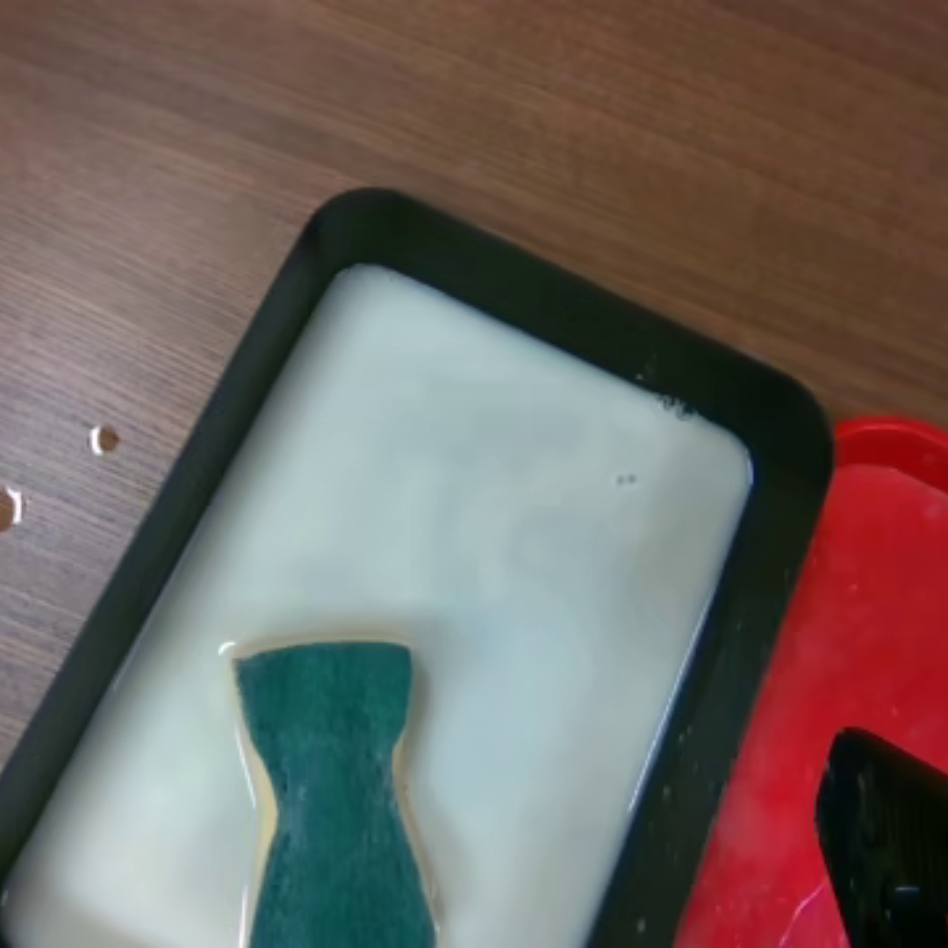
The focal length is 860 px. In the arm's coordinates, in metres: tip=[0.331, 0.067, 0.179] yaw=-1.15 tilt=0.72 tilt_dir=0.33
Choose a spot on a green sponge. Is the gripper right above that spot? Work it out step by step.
Green sponge: pixel (325, 693)
Spot straight below the gripper: (345, 734)
Error right in the picture ≈ -0.007 m
Error up in the picture ≈ 0.012 m
Picture right, in the arm's axes = (cos(yaw), sin(yaw)) = (cos(-1.15), sin(-1.15)) = (0.408, -0.913)
Picture up, in the arm's axes = (-sin(yaw), cos(yaw)) = (0.913, 0.408)
Move = error right × picture right + error up × picture up = -0.007 × (0.408, -0.913) + 0.012 × (0.913, 0.408) = (0.008, 0.011) m
New position = tip + move = (0.331, 0.067) + (0.008, 0.011) = (0.339, 0.078) m
Distance to move = √(0.008² + 0.011²) = 0.014 m
Lined up (within 0.02 m)? 0.014 < 0.02, so yes
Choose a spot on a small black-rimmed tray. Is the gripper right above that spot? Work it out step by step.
Small black-rimmed tray: pixel (501, 477)
Spot straight below the gripper: (345, 734)
Error right in the picture ≈ 0.054 m
Error up in the picture ≈ 0.086 m
Picture right, in the arm's axes = (cos(yaw), sin(yaw)) = (cos(-1.15), sin(-1.15)) = (0.408, -0.913)
Picture up, in the arm's axes = (-sin(yaw), cos(yaw)) = (0.913, 0.408)
Move = error right × picture right + error up × picture up = 0.054 × (0.408, -0.913) + 0.086 × (0.913, 0.408) = (0.101, -0.014) m
New position = tip + move = (0.331, 0.067) + (0.101, -0.014) = (0.432, 0.053) m
Distance to move = √(0.101² + (-0.014)²) = 0.102 m
Lined up (within 0.02 m)? 0.102 ≥ 0.02, so no
